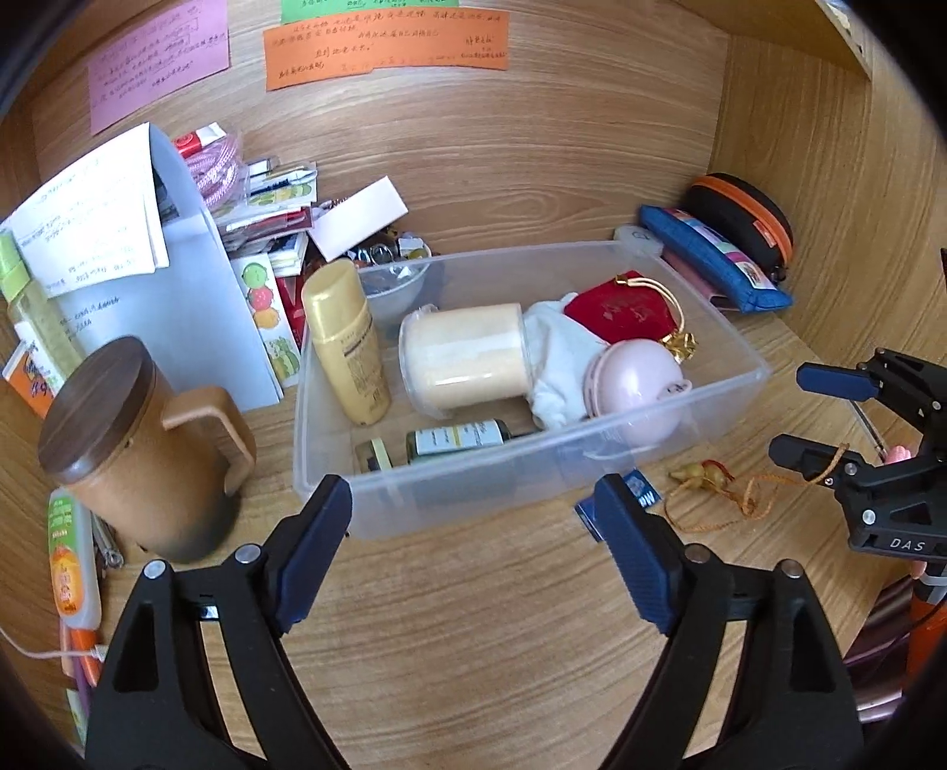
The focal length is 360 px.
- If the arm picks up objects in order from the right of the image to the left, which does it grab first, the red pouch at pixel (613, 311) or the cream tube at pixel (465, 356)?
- the red pouch
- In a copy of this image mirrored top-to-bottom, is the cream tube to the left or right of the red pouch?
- left
